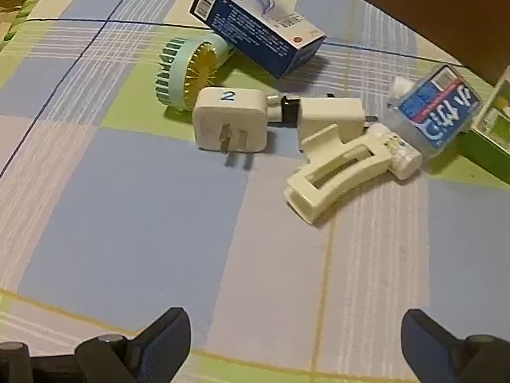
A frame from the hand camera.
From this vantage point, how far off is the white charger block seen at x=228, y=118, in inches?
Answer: Roughly 13.7 in.
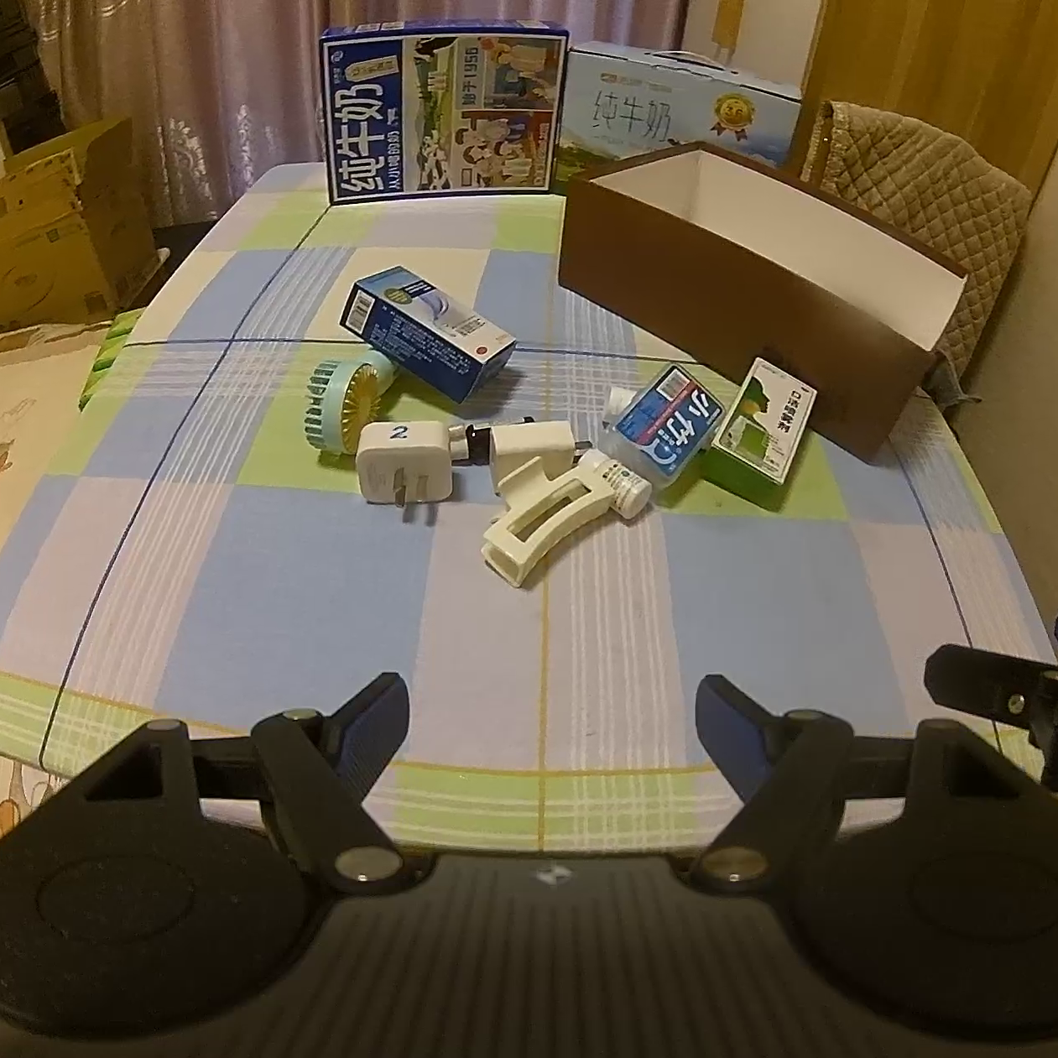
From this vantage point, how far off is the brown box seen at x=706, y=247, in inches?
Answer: Roughly 17.5 in.
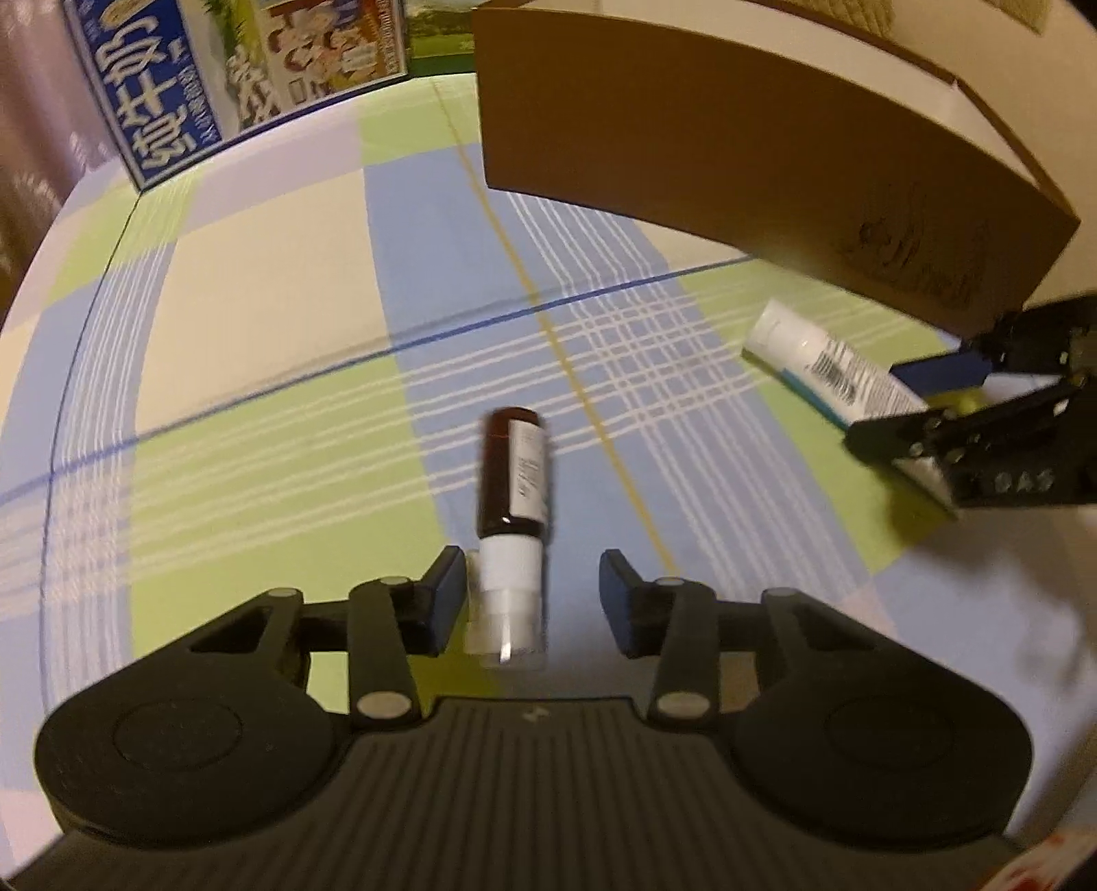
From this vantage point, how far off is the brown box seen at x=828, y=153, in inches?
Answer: Roughly 7.4 in.
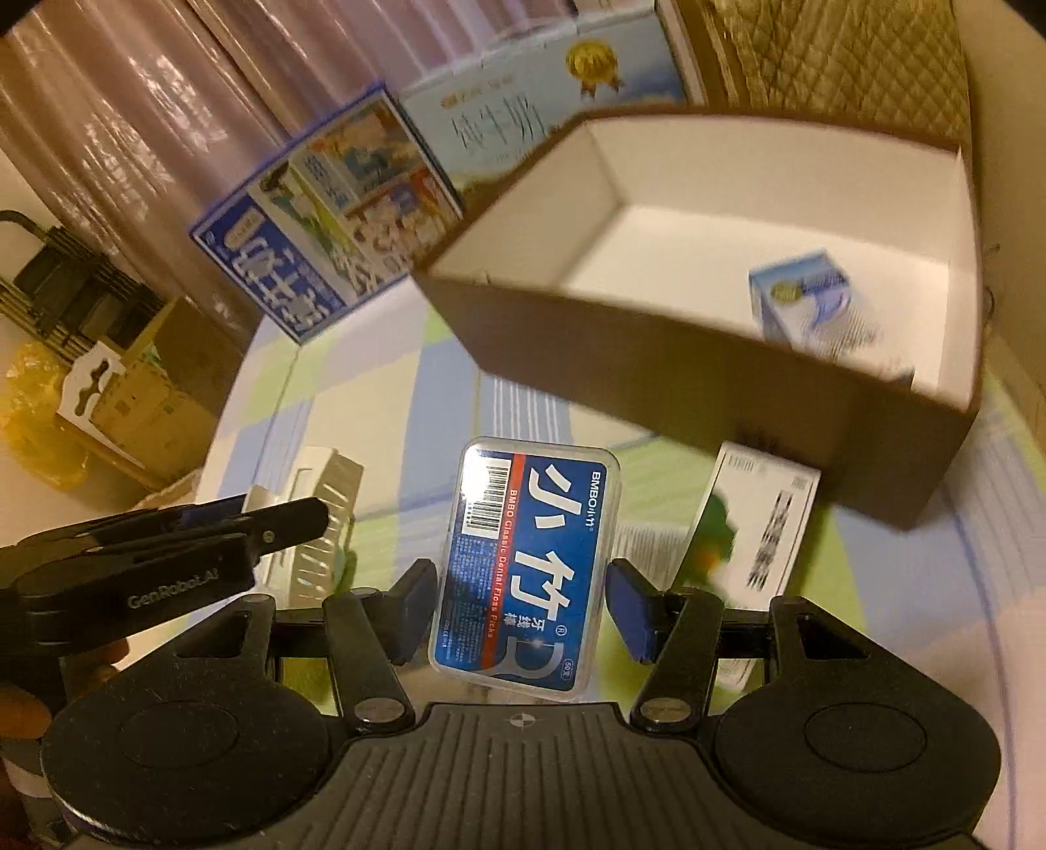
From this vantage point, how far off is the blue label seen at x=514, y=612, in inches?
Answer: Roughly 5.1 in.
